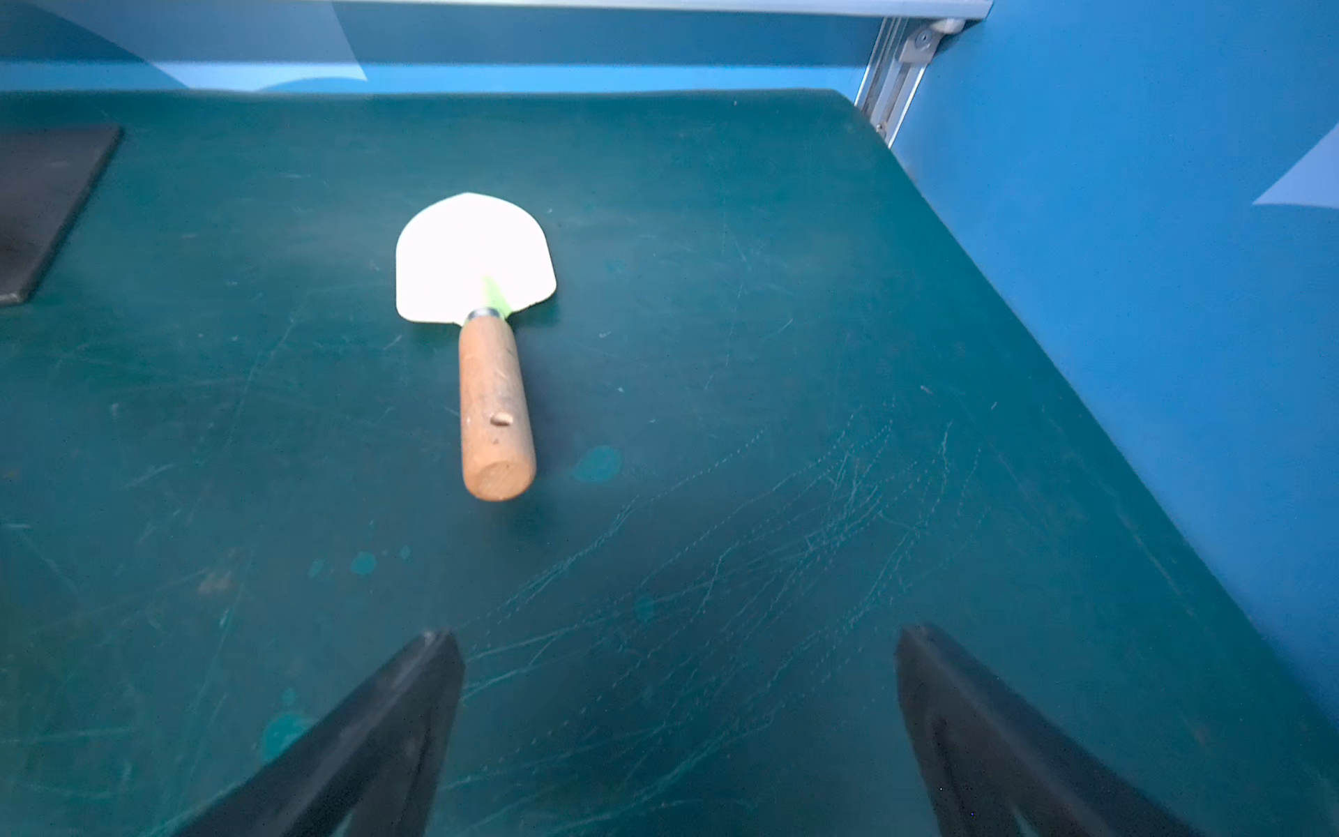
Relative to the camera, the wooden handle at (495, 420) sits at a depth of 178 mm.
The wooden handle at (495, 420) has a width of 25 mm.
